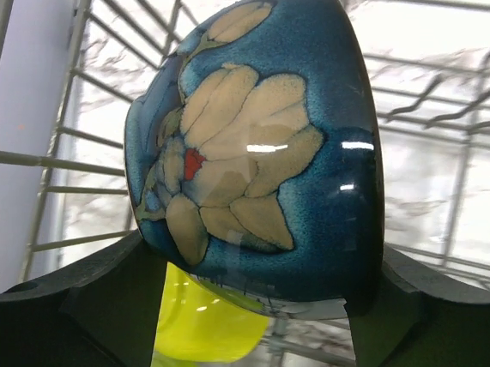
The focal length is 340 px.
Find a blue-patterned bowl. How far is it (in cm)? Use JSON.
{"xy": [254, 170], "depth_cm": 8.2}
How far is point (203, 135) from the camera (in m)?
0.088
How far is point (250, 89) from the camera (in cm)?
8.3
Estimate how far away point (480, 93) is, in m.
0.286
